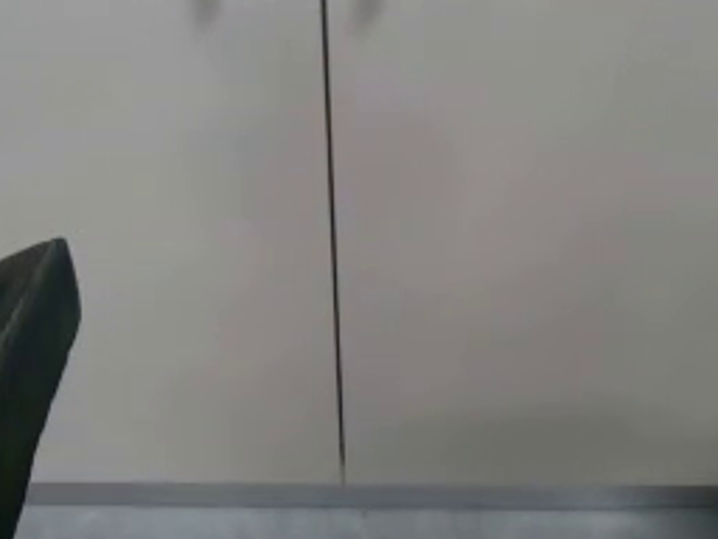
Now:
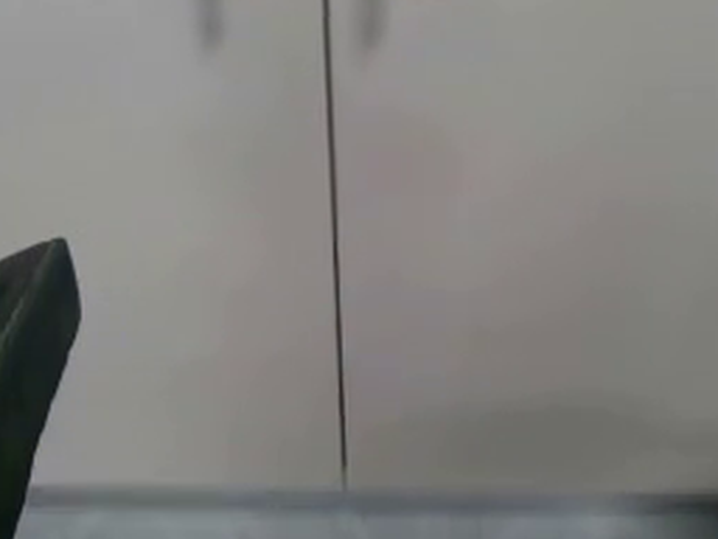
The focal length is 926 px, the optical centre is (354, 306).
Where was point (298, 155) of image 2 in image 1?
[295, 138]
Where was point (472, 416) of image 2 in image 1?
[473, 408]
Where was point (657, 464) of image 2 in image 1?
[661, 457]
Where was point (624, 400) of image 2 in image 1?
[626, 390]
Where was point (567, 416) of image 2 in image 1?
[570, 408]
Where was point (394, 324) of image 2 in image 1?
[393, 313]
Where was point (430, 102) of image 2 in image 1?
[429, 83]
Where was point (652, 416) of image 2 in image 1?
[655, 408]
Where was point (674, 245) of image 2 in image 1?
[677, 230]
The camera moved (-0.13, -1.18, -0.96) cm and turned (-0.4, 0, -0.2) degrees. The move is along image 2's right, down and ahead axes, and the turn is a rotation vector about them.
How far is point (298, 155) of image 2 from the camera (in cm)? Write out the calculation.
Match in image 1: (295, 138)
Lens distortion: small
Without the rotation = (295, 138) rotated by (0.4, 0, 0.2) degrees = (296, 131)
Shift in y = 131 - 155 = -24 px
Pixels from centre = 131 - 306 = -175 px
Depth = (focal length * move down - pixels from centre * move ahead) / shift = (926 * (-1.18) - (-175) * (-0.96)) / (-24) = (-1092.68 - 168) / (-24) = -1260.68 / (-24) = 52.5 cm
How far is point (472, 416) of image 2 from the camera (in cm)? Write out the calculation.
Match in image 1: (473, 408)
Lens distortion: small
Without the rotation = (473, 408) rotated by (0.4, 0, 0.2) degrees = (473, 402)
Shift in y = 402 - 416 = -14 px
Pixels from centre = 402 - 306 = 96 px
Depth = (focal length * move down - pixels from centre * move ahead) / shift = (926 * (-1.18) - 96 * (-0.96)) / (-14) = (-1092.68 - (-92.16)) / (-14) = -1000.52 / (-14) = 71.5 cm
